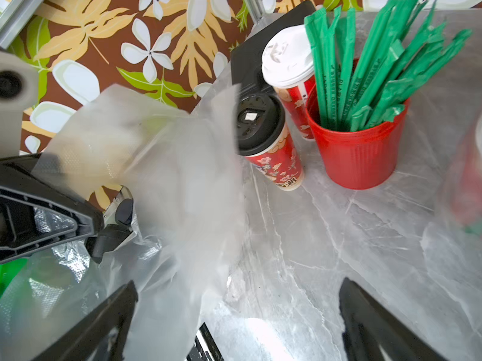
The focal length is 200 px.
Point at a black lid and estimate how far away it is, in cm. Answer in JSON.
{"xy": [261, 113], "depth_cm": 26.4}
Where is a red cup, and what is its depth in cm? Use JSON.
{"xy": [359, 154], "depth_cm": 25.0}
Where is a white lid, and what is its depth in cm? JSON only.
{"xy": [287, 57], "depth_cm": 27.7}
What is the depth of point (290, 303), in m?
0.323
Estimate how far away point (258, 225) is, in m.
0.403
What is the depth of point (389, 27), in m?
0.199
